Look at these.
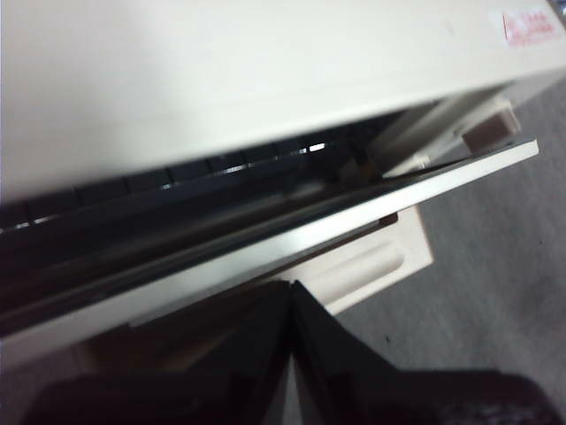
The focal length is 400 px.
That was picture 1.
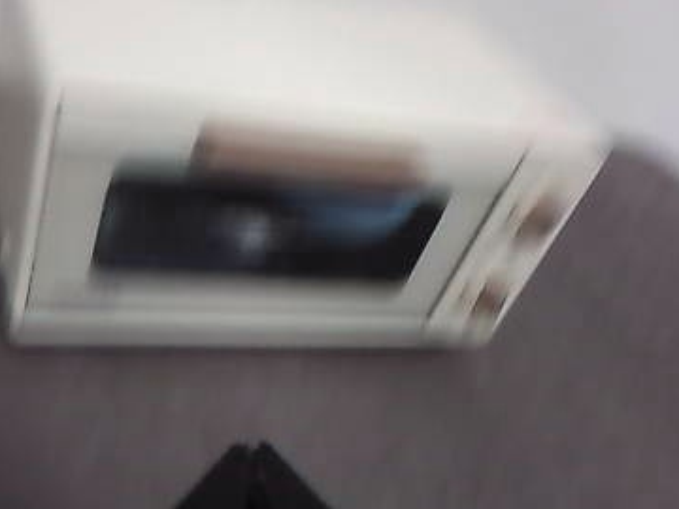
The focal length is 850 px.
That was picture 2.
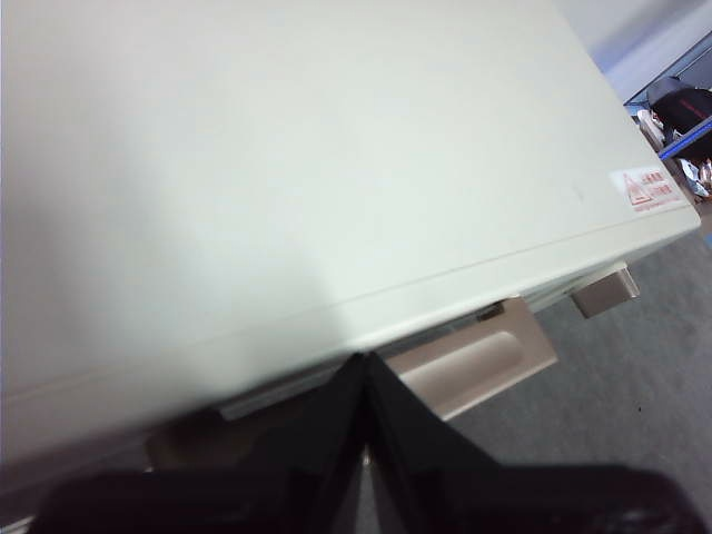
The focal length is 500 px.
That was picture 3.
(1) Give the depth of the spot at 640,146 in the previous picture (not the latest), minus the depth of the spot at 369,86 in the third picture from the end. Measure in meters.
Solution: 1.041 m
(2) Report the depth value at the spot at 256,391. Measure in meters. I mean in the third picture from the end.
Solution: 0.076 m
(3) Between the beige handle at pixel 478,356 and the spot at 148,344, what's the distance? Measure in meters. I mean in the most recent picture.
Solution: 0.106 m
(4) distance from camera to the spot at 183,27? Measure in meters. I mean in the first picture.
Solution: 0.130 m
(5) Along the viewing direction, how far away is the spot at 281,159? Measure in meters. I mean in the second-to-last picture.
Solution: 0.475 m
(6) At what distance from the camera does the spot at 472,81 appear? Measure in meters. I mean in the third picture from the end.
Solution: 0.170 m
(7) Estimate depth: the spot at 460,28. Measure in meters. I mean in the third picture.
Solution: 0.218 m
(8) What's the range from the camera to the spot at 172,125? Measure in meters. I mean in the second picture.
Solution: 0.445 m
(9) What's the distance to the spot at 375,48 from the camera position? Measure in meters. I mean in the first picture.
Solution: 0.157 m
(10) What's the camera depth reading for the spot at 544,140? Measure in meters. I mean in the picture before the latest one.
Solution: 0.552 m
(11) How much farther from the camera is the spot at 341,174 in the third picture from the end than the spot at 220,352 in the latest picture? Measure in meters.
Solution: 0.168 m
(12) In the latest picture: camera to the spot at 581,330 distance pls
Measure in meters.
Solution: 0.505 m
